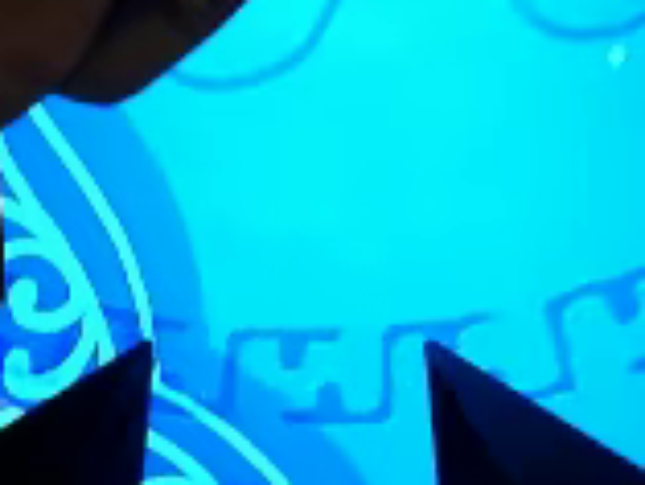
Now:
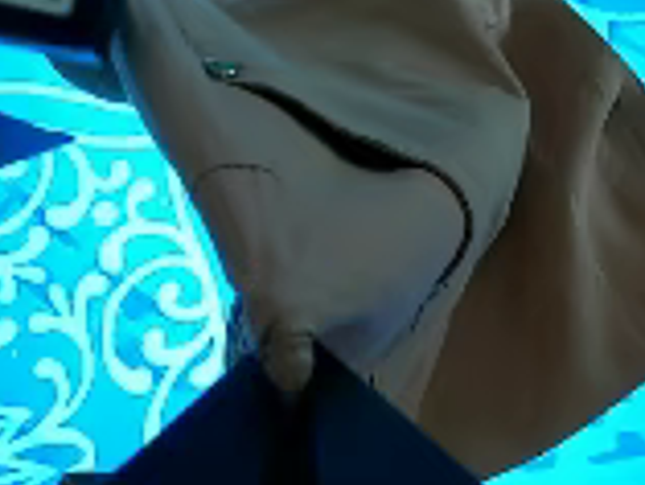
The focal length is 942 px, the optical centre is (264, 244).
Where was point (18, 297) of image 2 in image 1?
out of view
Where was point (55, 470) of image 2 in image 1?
out of view
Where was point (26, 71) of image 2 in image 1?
out of view
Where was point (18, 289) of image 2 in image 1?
out of view
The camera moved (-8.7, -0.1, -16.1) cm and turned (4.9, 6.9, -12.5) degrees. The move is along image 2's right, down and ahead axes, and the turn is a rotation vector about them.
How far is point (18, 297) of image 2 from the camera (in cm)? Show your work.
Same point in image 1: out of view, so can't triangulate
Estimated depth ≈ 49.3 cm
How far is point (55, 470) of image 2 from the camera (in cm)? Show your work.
Same point in image 1: out of view, so can't triangulate
Estimated depth ≈ 49.4 cm
